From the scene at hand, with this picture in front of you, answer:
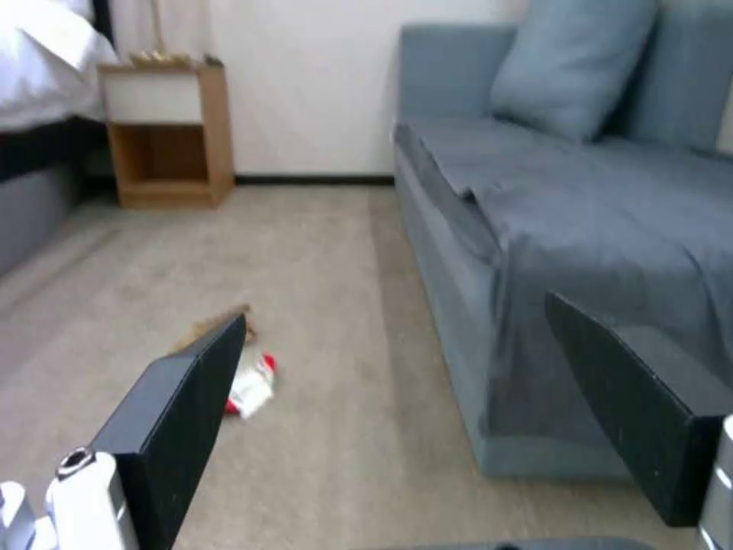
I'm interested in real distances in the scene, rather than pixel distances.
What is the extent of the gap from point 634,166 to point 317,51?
1.397m

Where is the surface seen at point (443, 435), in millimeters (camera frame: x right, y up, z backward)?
(135, -215, -657)

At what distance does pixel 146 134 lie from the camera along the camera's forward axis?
175.5cm

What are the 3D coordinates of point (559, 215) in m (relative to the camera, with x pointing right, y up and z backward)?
(0.262, 0.057, -0.506)

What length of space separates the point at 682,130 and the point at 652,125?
75 mm

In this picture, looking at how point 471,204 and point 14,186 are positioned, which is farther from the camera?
point 14,186

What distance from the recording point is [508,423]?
493 millimetres

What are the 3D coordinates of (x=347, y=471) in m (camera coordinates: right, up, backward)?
(-0.030, -0.238, -0.594)

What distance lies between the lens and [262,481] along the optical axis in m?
0.577

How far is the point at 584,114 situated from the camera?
1067 millimetres

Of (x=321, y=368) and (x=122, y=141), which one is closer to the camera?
(x=321, y=368)

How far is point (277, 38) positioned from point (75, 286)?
1.164 metres

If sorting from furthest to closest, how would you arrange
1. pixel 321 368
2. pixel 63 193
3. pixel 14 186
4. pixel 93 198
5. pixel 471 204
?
1. pixel 93 198
2. pixel 63 193
3. pixel 14 186
4. pixel 321 368
5. pixel 471 204

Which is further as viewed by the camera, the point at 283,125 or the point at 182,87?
the point at 283,125

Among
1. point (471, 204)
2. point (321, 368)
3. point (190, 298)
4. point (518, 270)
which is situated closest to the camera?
point (518, 270)

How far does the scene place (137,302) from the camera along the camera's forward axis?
3.272ft

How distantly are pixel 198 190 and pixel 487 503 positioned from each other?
1483mm

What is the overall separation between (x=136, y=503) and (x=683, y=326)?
0.555m

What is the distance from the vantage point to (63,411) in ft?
2.241

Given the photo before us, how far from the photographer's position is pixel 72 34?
120.4 cm

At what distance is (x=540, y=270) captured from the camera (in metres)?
0.432

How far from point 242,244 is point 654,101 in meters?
1.307

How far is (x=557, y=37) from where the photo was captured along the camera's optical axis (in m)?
1.190
